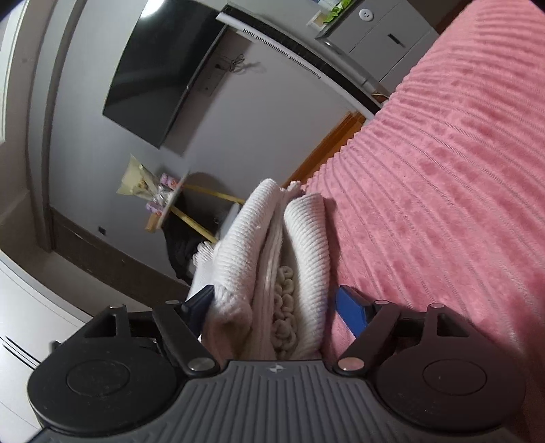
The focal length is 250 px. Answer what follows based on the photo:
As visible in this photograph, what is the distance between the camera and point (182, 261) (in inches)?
71.31

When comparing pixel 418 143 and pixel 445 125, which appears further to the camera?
pixel 418 143

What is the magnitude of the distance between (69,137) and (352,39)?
2.222 metres

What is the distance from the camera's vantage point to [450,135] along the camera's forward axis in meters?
0.118

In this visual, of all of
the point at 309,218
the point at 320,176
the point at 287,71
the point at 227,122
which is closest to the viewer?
the point at 309,218

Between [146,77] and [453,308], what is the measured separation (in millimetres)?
1719

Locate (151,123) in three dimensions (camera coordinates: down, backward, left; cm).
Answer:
(-70.1, -141.1, 81.2)

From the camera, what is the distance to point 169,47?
1.089 m

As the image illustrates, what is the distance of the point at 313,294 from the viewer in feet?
0.502

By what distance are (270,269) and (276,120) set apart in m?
1.549

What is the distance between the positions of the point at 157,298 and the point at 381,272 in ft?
10.918

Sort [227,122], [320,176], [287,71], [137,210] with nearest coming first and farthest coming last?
[320,176] < [287,71] < [227,122] < [137,210]

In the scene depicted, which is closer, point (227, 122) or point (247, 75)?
point (247, 75)

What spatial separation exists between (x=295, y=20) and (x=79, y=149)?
6.386ft

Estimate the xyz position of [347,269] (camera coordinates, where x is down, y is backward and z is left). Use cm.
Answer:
(2.5, -15.7, -4.6)

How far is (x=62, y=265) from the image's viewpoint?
2601 mm

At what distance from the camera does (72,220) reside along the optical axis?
2.178 meters

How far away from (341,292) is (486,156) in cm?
10.7

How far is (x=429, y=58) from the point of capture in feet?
0.541

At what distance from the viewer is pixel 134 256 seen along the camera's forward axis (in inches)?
96.81

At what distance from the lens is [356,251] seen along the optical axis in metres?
0.158

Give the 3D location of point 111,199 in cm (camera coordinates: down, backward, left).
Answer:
(-28.2, -196.9, 151.0)
